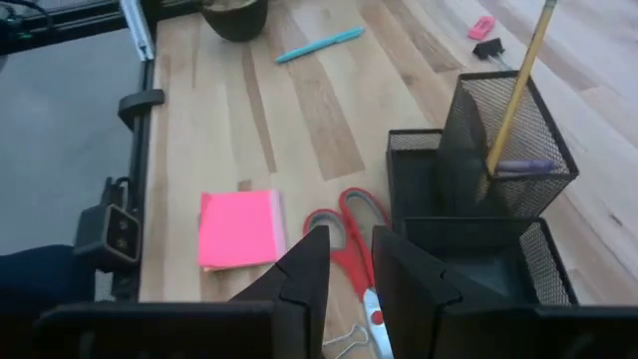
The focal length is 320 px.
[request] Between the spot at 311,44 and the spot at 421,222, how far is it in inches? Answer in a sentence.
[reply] The real-world distance between the spot at 421,222 and the spot at 311,44 is approximately 12.9 inches.
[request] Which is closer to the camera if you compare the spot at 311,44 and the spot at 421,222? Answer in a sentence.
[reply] Between the spot at 311,44 and the spot at 421,222, the one that comes first in depth is the spot at 421,222.
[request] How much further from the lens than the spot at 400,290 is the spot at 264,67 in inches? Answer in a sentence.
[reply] Seen from the camera, the spot at 264,67 lies further off than the spot at 400,290 by about 14.6 inches.
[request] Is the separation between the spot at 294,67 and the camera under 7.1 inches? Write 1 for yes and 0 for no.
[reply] 0
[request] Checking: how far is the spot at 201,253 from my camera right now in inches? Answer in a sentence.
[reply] The image puts the spot at 201,253 at a depth of 10.8 inches.
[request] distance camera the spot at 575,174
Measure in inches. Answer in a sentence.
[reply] The camera sees the spot at 575,174 at a depth of 7.8 inches.
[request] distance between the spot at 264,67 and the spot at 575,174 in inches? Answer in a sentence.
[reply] The actual distance between the spot at 264,67 and the spot at 575,174 is close to 14.8 inches.
